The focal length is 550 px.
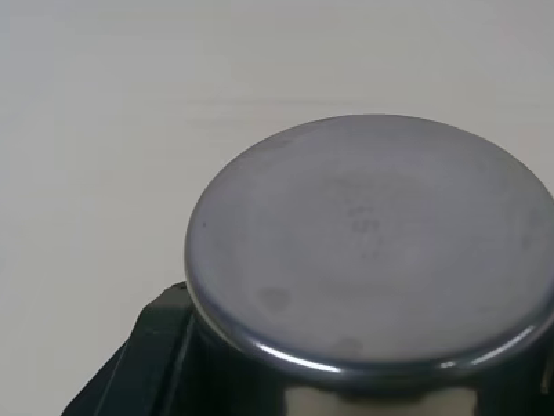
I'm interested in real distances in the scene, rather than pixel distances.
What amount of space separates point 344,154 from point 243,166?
0.015 meters

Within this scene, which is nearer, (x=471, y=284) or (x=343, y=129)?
(x=471, y=284)

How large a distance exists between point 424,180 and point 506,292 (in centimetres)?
2.1

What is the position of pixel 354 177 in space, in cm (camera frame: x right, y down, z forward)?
(1.1, -0.4, 7.8)

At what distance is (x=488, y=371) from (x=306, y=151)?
0.042 meters

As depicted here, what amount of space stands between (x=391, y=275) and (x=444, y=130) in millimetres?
30

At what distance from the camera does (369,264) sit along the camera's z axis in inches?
2.59

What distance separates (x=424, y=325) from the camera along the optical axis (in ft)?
0.193

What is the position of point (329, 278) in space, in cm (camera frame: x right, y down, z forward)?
(0.6, 0.9, 6.5)

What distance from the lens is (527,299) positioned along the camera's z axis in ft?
0.200

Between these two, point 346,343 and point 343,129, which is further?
point 343,129

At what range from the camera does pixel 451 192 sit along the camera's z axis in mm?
74

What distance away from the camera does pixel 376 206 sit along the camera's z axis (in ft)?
0.242

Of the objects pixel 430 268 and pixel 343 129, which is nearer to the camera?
pixel 430 268

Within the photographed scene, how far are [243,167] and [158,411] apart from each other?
0.037 meters

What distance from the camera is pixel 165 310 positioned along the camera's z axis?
77 millimetres

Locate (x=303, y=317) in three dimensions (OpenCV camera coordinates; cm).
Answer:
(0.3, 1.2, 6.1)

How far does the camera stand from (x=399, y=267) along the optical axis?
6.5 centimetres

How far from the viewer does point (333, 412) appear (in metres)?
0.060

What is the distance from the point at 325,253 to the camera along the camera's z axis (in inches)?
2.69

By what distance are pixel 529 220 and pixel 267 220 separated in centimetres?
3.5
